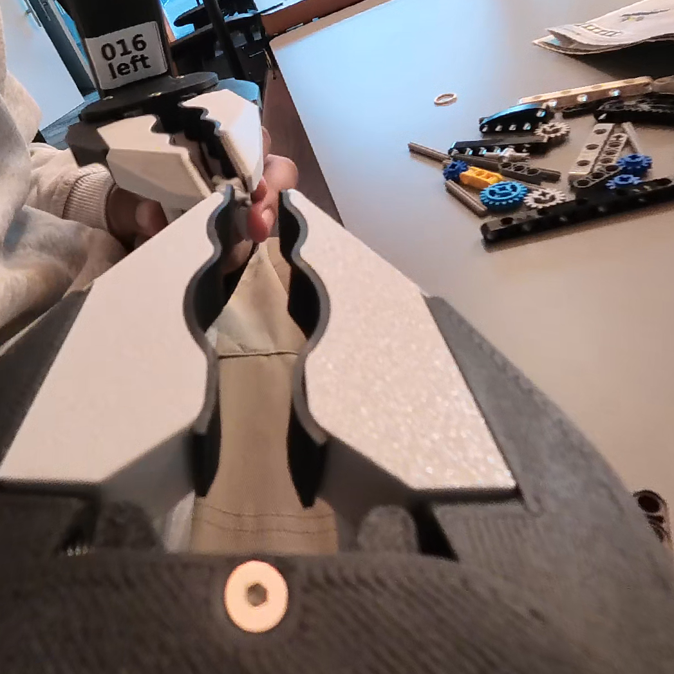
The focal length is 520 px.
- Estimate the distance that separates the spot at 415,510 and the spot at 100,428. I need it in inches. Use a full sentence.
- distance from the spot at 415,510 to the spot at 100,428 is roughly 1.6 inches
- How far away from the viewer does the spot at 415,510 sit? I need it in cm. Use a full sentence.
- The range from the camera to the spot at 415,510 is 7.0 centimeters.
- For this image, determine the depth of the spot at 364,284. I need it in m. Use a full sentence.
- The spot at 364,284 has a depth from the camera of 0.098 meters.
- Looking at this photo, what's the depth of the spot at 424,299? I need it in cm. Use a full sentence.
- The spot at 424,299 has a depth from the camera of 9.8 centimeters.
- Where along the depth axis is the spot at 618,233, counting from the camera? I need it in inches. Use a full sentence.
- Measured from the camera, the spot at 618,233 is 9.4 inches away.
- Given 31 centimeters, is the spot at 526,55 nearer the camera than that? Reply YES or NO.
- NO
